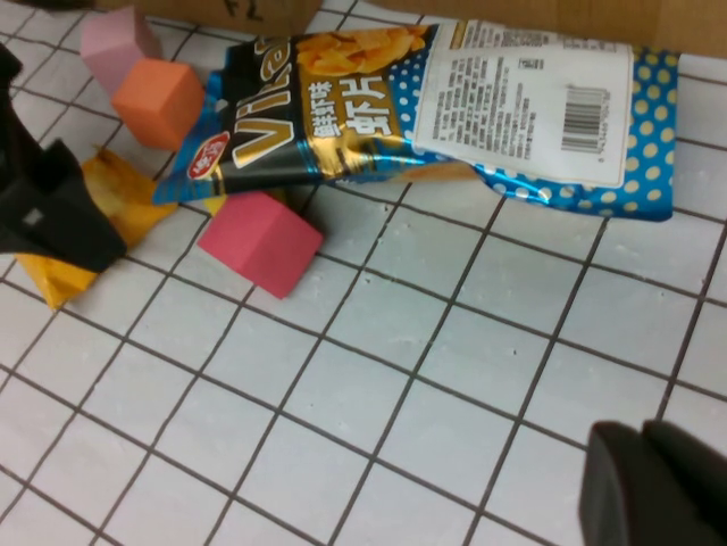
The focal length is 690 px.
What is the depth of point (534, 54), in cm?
30.4
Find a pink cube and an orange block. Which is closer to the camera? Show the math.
Pink cube: at (256, 236), depth ~ 29.9 cm
Orange block: at (157, 101), depth ~ 36.3 cm
Depths: 29.9 < 36.3
Answer: pink cube
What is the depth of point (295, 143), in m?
0.30
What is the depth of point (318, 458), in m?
0.29
